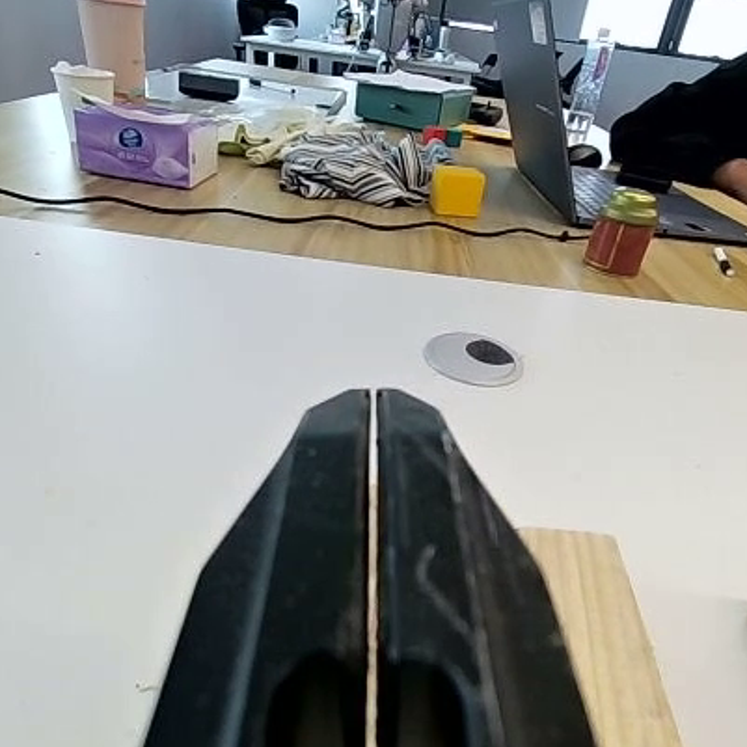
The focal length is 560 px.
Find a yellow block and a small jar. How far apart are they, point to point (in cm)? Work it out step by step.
Yellow block: pixel (457, 190), depth ≈ 62.2 cm
Small jar: pixel (626, 224), depth ≈ 50.0 cm
Gap in the image plane ≈ 14.3 cm
Depth gap = 62.2 − 50.0 = 12.2 cm
Total distance = √(gap in the image plane² + depth gap²) = √(14.3² + 12.2²) = 18.8 cm
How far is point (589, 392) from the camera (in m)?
0.32
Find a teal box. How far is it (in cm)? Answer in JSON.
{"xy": [399, 107], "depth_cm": 109.4}
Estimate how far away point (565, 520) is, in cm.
23.0
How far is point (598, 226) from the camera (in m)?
0.52
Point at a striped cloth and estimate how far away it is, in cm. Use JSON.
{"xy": [328, 166], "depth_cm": 62.9}
